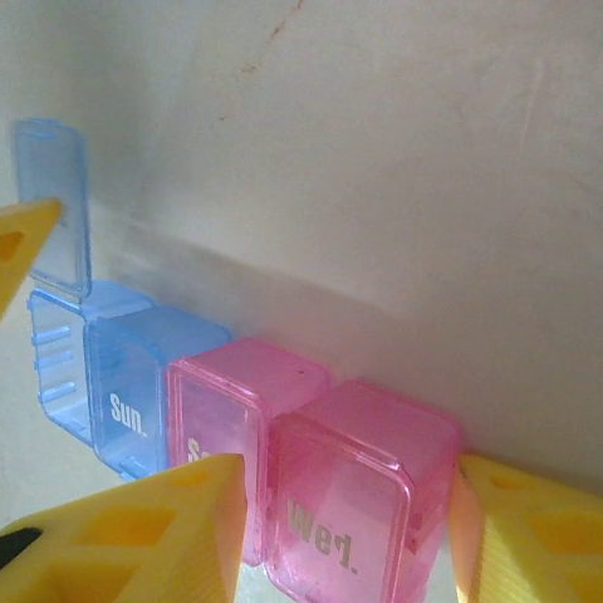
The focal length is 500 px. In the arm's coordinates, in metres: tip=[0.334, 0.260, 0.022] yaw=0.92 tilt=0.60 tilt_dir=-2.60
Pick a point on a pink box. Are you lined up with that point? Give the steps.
Pink box: at (362, 461)
Going straight down, the gripper lands at: (348, 478)
Gap right in the image ≈ 0.010 m
Gap up in the image ≈ 0.014 m
Image right, in the arm's axes = (cos(yaw), sin(yaw)) = (cos(0.92), sin(0.92)) = (0.606, 0.796)
Image up, in the arm's axes = (-sin(yaw), cos(yaw)) = (-0.796, 0.606)
Move = gap right · image right + gap up · image up = 0.010 · (0.606, 0.796) + 0.014 · (-0.796, 0.606) = (-0.005, 0.016) m
New position = tip + move = (0.334, 0.260) + (-0.005, 0.016) = (0.329, 0.276) m
Length of the move = √((-0.005)² + 0.016²) = 0.017 m
Lined up (within 0.02 m)? 0.017 < 0.02, so yes
